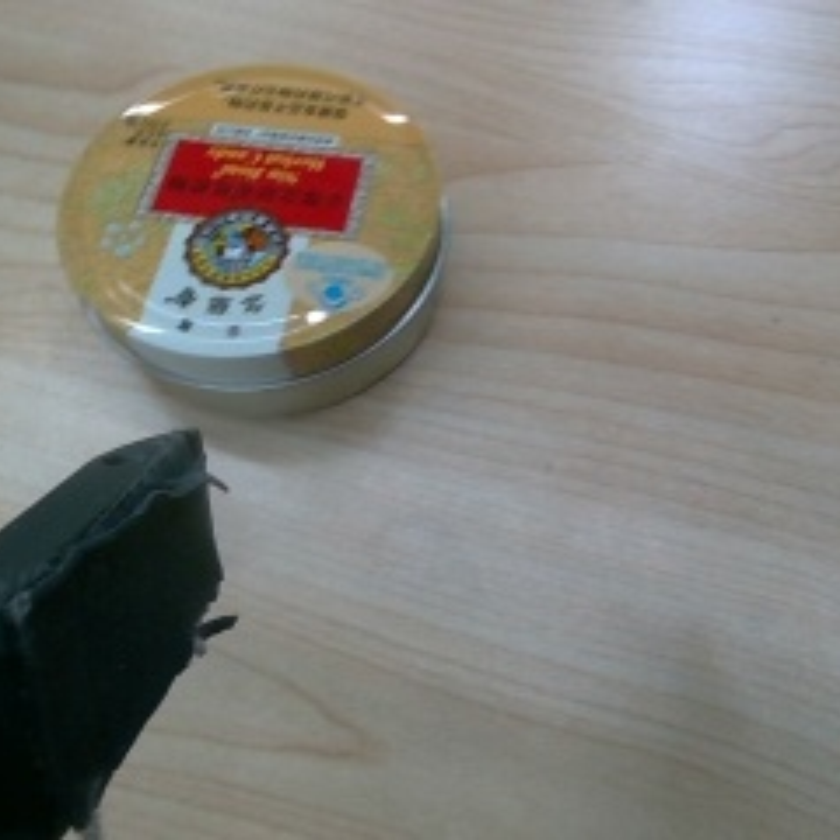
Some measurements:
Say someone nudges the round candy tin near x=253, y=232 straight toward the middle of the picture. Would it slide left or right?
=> Right
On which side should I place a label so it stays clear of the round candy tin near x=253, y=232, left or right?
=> Right
